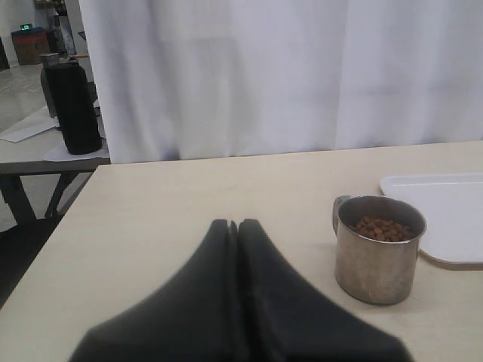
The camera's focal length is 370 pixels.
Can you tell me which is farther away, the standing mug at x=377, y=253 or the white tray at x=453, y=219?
the white tray
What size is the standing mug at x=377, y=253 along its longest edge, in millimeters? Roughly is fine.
107 mm
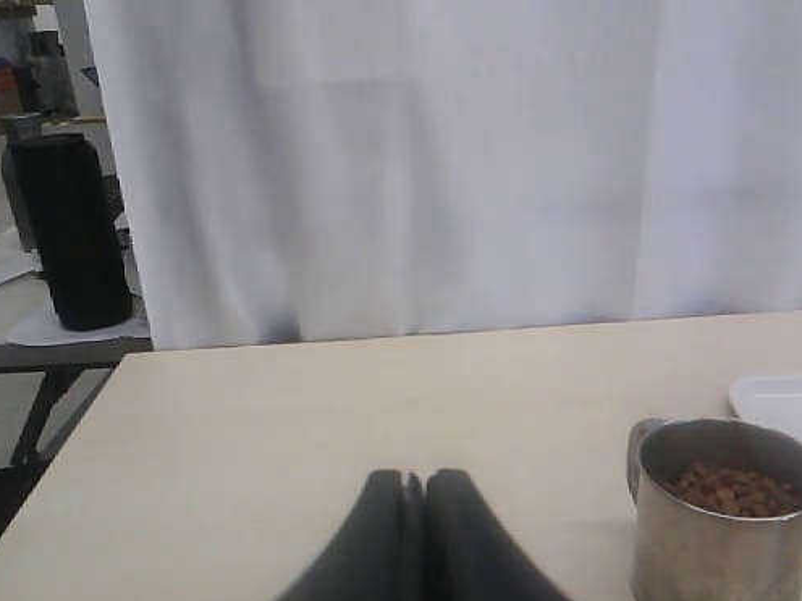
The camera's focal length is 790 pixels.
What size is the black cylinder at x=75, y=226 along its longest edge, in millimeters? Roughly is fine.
185 mm
